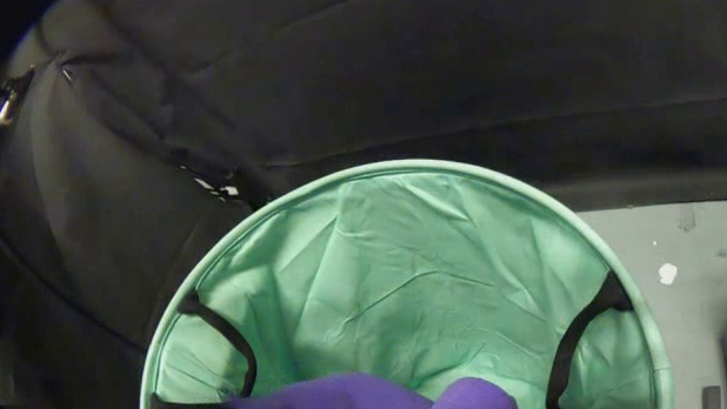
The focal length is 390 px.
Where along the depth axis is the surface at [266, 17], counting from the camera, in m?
0.587 m

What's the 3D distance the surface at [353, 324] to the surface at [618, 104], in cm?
62.1 cm

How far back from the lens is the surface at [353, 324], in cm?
40.1 cm

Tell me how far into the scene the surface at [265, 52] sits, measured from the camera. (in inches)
25.5 in

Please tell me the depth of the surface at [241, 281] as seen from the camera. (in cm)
34.2 cm

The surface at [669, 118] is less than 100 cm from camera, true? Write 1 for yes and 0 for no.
1

